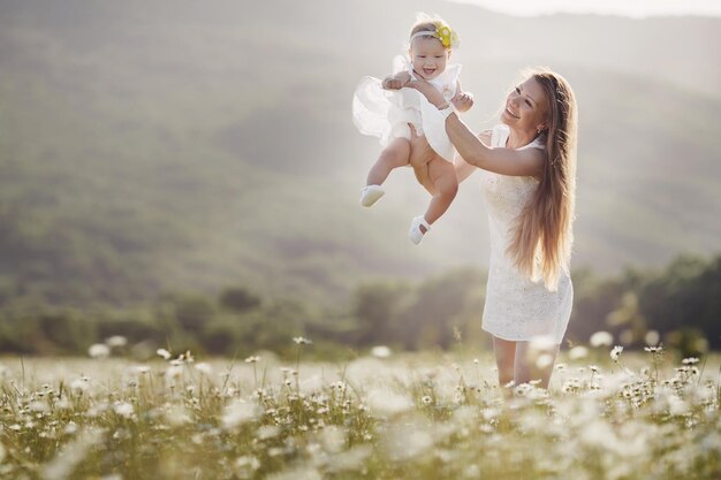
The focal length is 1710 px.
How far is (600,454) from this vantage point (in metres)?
7.08

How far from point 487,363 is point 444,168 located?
302 cm

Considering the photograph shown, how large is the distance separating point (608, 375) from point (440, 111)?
6.94ft

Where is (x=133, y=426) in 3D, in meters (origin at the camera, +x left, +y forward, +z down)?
(1.34, 10.05, 1.10)

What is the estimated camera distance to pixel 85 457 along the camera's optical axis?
8.89m

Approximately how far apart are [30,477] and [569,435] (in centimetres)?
279

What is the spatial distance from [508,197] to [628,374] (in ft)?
7.80

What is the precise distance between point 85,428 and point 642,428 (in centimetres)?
400

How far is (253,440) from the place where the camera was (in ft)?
28.2

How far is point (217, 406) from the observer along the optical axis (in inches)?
446

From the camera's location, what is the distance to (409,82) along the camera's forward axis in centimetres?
1164

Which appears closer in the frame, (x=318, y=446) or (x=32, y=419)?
(x=318, y=446)

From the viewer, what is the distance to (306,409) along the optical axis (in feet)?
35.4

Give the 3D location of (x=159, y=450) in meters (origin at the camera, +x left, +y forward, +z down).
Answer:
(1.08, 9.16, 1.13)

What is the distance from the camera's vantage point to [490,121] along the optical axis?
492 inches

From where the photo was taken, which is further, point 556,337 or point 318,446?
point 556,337

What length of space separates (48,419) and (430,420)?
2602 mm

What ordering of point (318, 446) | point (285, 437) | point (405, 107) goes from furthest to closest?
point (405, 107)
point (285, 437)
point (318, 446)

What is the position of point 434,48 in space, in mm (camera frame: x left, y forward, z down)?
(-514, 11828, -1324)

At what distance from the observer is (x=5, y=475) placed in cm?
885

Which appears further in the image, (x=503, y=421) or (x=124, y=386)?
(x=124, y=386)

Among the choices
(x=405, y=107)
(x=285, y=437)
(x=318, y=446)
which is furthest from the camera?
(x=405, y=107)

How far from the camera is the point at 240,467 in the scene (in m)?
8.38
